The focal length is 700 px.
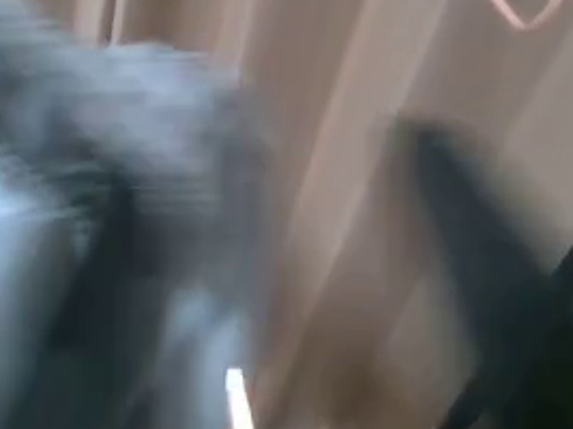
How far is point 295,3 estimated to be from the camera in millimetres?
686

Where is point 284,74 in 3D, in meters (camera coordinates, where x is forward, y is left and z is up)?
(0.735, 0.004, 0.151)

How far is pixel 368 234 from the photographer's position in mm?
837

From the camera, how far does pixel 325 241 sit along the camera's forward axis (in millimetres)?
878

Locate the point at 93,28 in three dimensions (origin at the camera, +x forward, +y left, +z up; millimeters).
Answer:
(829, 240, 231)

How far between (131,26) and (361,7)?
0.279 meters

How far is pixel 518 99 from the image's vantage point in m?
0.653

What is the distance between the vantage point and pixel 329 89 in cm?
73.0

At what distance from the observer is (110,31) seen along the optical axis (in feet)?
2.697

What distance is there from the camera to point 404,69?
0.693 metres

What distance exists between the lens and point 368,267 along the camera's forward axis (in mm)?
867

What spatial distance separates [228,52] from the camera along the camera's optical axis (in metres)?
0.769

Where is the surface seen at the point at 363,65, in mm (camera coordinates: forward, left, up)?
(706, -78, 153)
